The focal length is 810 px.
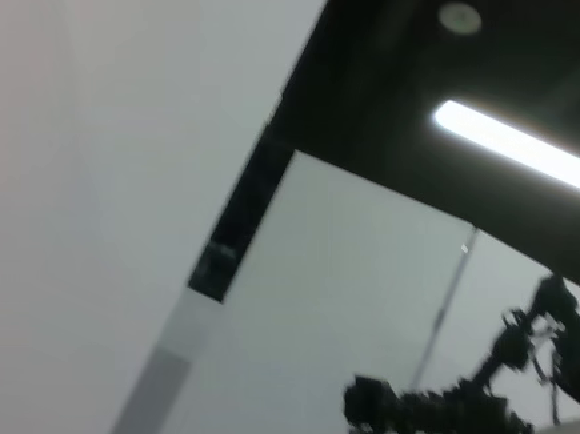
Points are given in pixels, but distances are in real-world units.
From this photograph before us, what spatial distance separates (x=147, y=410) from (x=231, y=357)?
140.2 centimetres

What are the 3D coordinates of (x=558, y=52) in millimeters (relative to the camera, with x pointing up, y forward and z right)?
(671, 3405, 1094)

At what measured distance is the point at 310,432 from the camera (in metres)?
1.376

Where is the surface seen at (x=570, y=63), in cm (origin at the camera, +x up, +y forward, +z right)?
(62.9, 341.4, 114.6)

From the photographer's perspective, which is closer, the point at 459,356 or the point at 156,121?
the point at 156,121

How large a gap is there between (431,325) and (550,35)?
7.367ft

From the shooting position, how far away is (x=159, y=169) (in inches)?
35.49

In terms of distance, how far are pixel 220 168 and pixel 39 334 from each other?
0.267 meters

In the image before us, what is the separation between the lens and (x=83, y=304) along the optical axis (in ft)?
2.784

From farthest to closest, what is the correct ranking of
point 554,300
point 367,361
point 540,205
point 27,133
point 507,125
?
point 540,205 > point 507,125 > point 367,361 > point 554,300 > point 27,133

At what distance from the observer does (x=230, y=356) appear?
140.3 cm

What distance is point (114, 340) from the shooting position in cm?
84.8

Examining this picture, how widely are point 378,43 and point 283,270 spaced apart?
243.9 centimetres

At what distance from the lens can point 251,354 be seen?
1.407 meters

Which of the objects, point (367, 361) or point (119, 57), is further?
point (367, 361)

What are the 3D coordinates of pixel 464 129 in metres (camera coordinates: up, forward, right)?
(0.360, 3.405, 0.722)

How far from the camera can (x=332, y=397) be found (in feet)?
4.585

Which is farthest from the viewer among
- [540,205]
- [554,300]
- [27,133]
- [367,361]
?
[540,205]

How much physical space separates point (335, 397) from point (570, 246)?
11.323 feet

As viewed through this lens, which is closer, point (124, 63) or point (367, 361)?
point (124, 63)

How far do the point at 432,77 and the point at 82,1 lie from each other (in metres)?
3.096

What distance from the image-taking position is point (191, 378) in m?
1.386

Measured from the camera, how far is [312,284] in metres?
1.458
